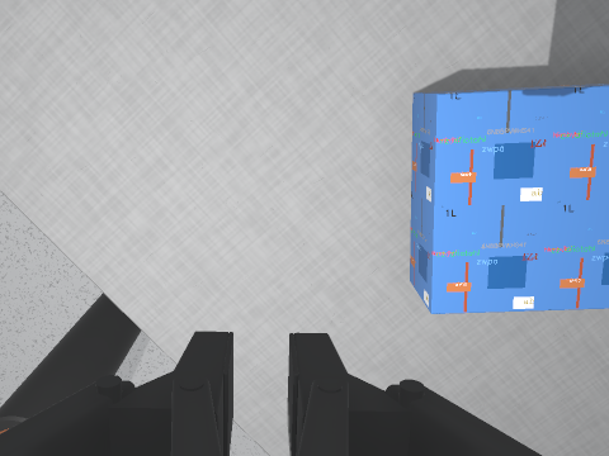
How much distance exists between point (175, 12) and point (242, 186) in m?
0.163

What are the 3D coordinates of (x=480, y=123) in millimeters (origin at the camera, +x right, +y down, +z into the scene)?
(130, -78, 416)

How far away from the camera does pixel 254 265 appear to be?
1.716ft

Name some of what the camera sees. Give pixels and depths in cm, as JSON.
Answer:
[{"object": "box", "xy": [543, 198], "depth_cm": 43.2}]

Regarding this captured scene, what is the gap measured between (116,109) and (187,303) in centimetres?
19.5

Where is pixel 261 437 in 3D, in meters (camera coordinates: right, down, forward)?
(-0.045, 0.220, 0.570)

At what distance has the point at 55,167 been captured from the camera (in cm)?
49.3

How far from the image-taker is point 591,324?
54.9 centimetres

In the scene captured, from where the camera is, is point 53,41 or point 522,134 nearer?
point 522,134

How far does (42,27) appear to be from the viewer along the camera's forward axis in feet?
1.518

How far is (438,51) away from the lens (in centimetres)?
48.0

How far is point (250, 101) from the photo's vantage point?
48.5cm

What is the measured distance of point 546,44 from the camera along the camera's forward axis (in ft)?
1.583

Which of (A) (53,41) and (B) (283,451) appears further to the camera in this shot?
(B) (283,451)

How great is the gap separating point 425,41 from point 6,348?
141.2 cm

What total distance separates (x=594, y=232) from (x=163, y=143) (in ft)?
1.201

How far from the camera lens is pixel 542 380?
22.16 inches
